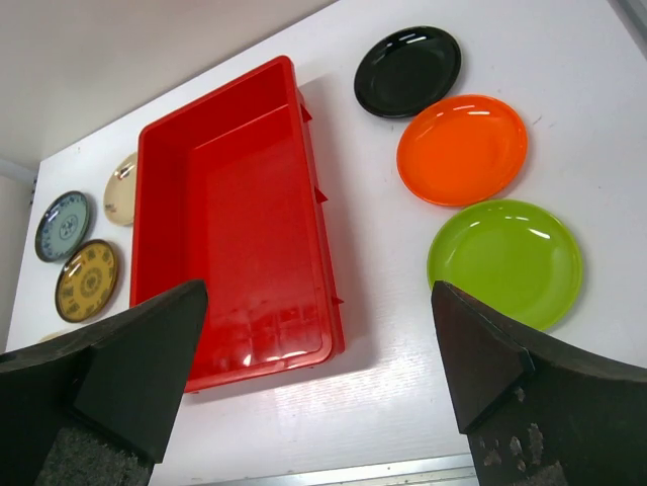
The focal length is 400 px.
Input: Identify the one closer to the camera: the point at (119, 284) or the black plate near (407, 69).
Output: the black plate near (407, 69)
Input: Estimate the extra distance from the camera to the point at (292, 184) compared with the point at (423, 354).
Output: 14.6 cm
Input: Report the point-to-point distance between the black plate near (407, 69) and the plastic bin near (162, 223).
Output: 43.2 cm
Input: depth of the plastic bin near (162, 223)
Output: 61.5 cm
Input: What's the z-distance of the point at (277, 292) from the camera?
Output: 53.0 cm
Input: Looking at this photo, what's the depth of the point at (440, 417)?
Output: 40.6 cm
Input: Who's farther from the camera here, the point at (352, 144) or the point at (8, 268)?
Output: the point at (8, 268)
